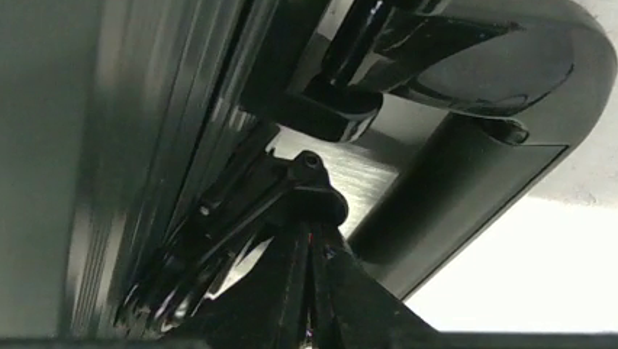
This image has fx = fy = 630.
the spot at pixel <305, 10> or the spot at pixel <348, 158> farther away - the spot at pixel <348, 158>
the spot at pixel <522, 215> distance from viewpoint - 152 millimeters
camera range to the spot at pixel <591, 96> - 108 millimeters
